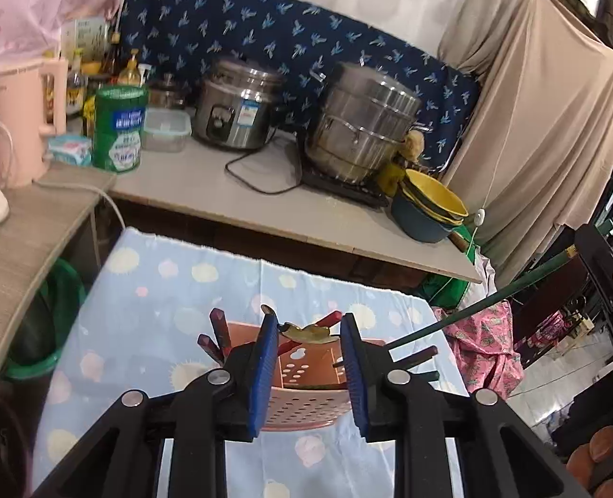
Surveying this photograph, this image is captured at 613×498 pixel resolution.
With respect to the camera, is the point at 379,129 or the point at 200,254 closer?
the point at 200,254

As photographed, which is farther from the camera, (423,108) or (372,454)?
(423,108)

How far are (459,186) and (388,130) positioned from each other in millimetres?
574

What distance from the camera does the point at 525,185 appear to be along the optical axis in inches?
40.28

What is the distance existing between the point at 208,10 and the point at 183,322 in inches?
39.43

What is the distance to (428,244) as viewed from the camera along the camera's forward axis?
0.855m

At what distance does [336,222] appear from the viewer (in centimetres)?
73.0

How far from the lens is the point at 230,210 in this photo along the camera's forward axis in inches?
23.88

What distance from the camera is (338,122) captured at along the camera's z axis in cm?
71.5

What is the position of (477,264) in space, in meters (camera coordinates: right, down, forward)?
(0.669, 0.061, 1.004)

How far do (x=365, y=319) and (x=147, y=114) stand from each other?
2.565ft

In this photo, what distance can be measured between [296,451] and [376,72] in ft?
2.720

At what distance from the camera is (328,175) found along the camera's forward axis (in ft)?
2.686

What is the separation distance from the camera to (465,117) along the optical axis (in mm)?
979

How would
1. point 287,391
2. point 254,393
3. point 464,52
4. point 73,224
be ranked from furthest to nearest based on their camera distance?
1. point 464,52
2. point 73,224
3. point 287,391
4. point 254,393

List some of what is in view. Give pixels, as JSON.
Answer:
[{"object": "small gold-and-green utensil", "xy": [305, 332]}]

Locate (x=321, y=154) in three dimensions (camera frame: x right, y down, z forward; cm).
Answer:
(4.2, -26.7, 79.8)

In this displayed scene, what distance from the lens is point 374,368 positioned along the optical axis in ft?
0.279
